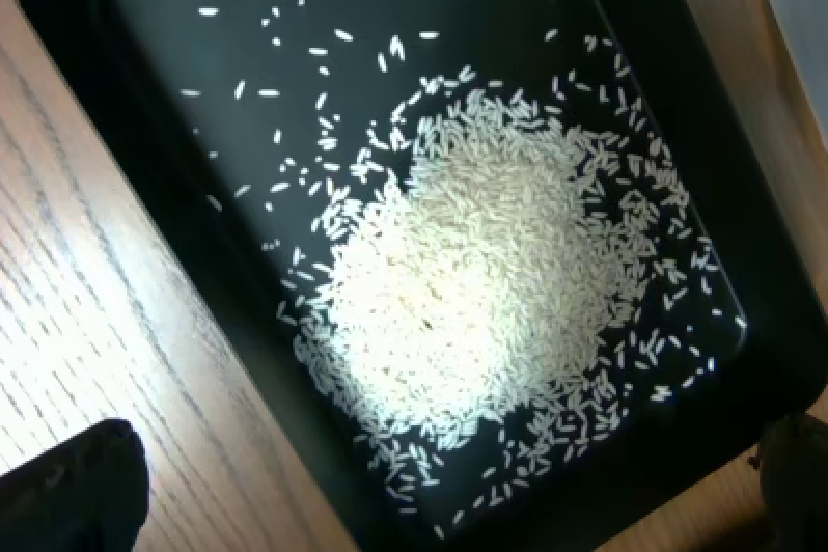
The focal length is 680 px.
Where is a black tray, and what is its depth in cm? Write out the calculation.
Location: (133, 57)
Opposite edges: (203, 296), (681, 0)
Apparent span = √((681 - 203)² + (296 - 0)²) = 562 px
Actual span ≈ 19.3 cm
Depth = focal length · actual span / apparent span = 680 · 19.3 / 562 = 23.4 cm
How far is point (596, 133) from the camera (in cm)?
26.3
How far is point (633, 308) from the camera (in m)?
0.274
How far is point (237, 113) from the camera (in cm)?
23.7
